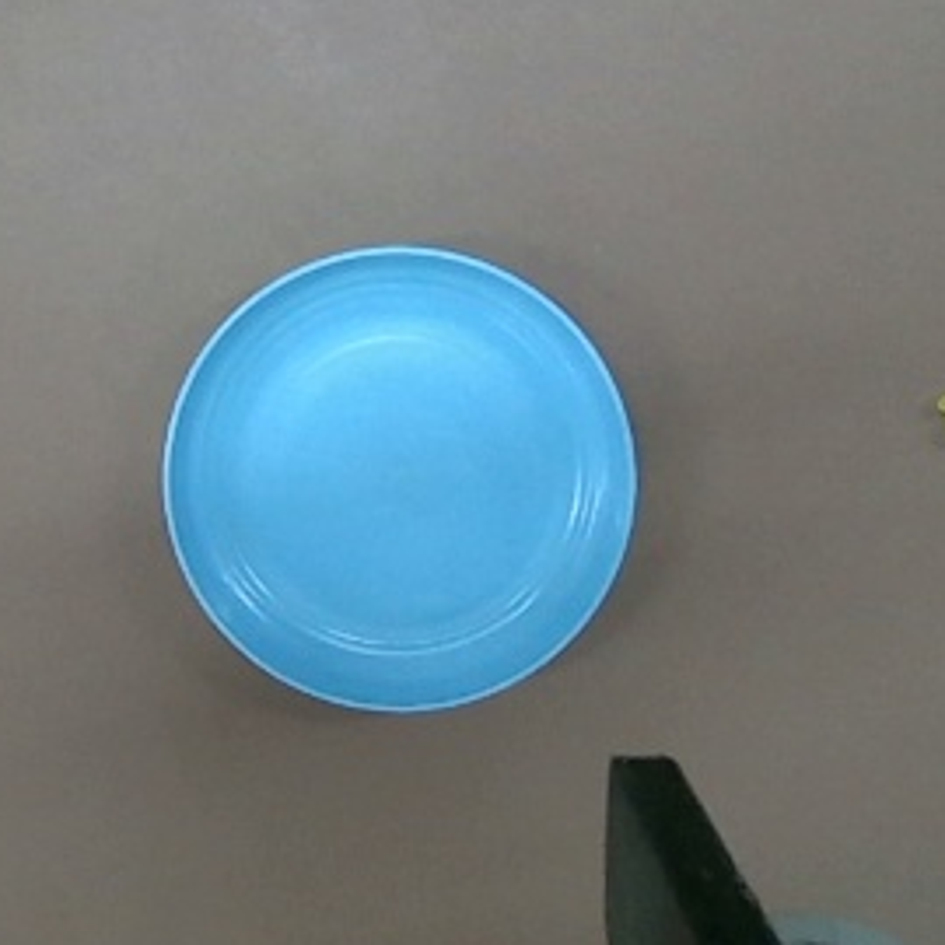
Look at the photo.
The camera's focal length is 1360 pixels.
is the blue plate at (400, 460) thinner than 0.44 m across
yes
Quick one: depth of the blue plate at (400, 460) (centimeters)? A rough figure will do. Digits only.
59
